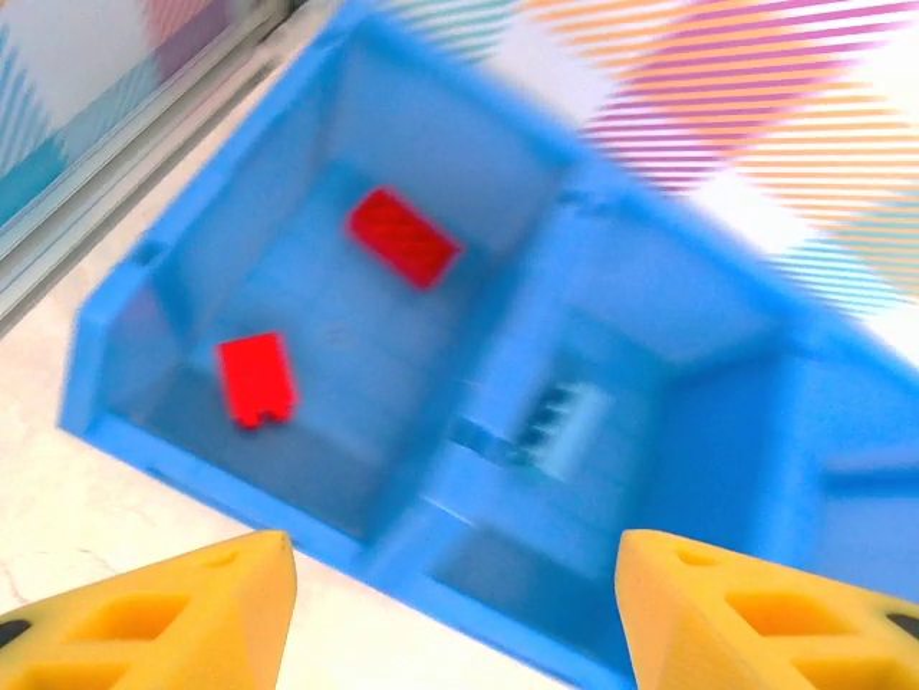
The blue lego near (608, 373), as compared with the red lego near (388, 226), is found further to the right in the image.
Vertical direction in the photo, the red lego near (388, 226) to the blue lego near (608, 373): down.
